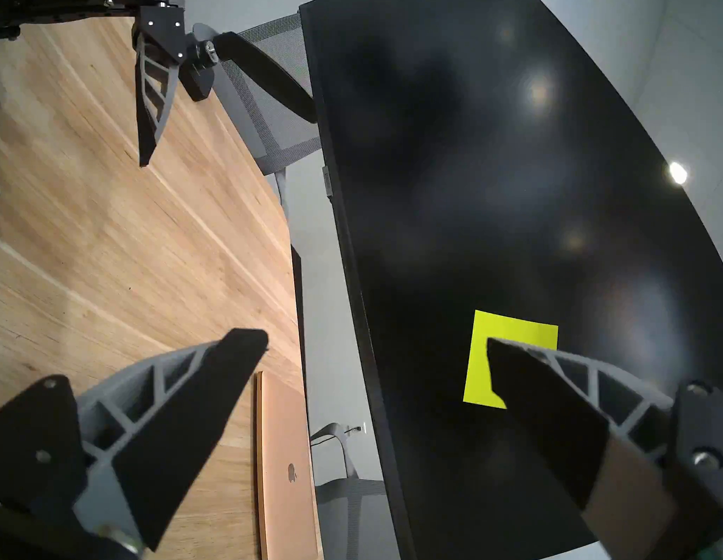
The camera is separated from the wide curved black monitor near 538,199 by 12.7 inches.
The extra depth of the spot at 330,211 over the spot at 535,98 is 93.5 inches.
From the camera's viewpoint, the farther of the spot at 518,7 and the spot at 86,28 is the spot at 518,7.
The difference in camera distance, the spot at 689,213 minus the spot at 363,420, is -86.1 inches.
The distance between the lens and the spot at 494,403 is 11.1 inches.
